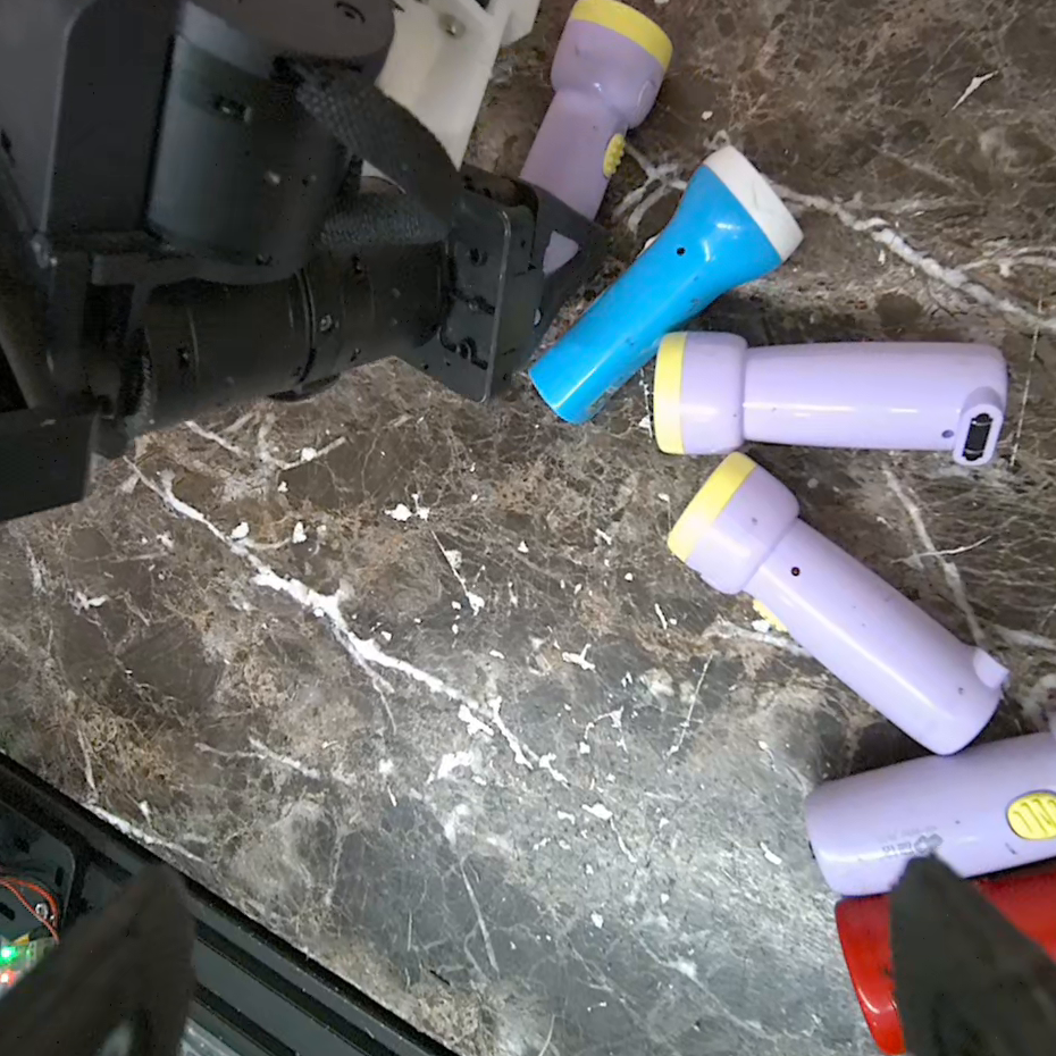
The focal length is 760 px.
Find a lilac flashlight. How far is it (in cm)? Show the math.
Location: (743, 539)
Endpoints: (806, 649), (871, 571)
Apparent size = √((871 - 806)² + (649 - 571)²) = 102 px
Real size ≈ 3.5 cm
Depth = focal length × real size / apparent size = 760 × 3.5 / 102 = 26.1 cm
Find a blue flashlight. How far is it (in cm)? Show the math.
Location: (728, 236)
Endpoints: (538, 390), (771, 186)
Apparent size = √((771 - 538)² + (390 - 186)²) = 310 px
Real size ≈ 11.4 cm
Depth = focal length × real size / apparent size = 760 × 11.4 / 310 = 27.9 cm
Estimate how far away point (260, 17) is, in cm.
14.3
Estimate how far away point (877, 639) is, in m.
0.266
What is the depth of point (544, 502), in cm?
35.1
